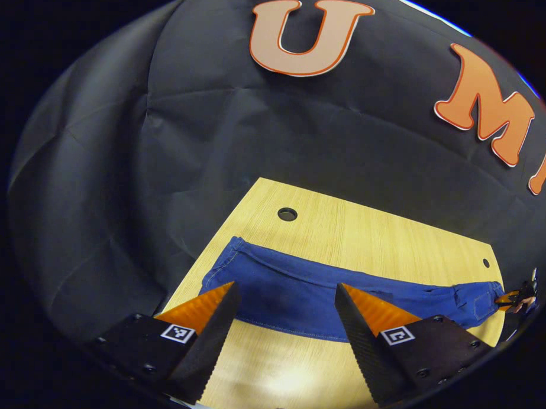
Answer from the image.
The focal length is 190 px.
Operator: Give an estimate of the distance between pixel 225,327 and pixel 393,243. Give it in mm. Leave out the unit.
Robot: 540
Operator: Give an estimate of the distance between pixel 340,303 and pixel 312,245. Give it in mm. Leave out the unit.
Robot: 339
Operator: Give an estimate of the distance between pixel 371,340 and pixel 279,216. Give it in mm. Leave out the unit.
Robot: 476
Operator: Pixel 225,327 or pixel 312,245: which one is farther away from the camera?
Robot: pixel 312,245
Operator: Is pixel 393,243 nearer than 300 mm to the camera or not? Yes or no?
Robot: no
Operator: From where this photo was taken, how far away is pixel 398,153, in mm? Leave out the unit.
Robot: 373
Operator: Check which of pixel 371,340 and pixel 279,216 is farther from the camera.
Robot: pixel 279,216
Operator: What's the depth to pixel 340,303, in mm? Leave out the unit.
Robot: 124
